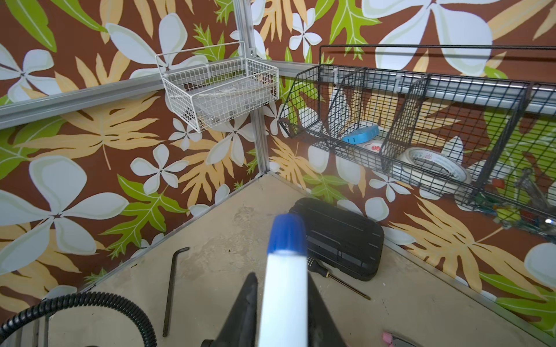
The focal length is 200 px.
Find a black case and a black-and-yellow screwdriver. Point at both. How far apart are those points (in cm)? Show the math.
Black case: at (344, 236), depth: about 48.3 cm
Black-and-yellow screwdriver: at (313, 265), depth: about 48.3 cm
Difference across the image: about 10.2 cm
Depth difference = 48.3 - 48.3 = 0.0 cm
Total distance = sqrt(difference across the image^2 + depth difference^2) = sqrt(10.2^2 + 0.0^2) = 10.2 cm
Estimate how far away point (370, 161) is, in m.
0.323
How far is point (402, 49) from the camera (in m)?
0.350
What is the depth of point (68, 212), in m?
0.464
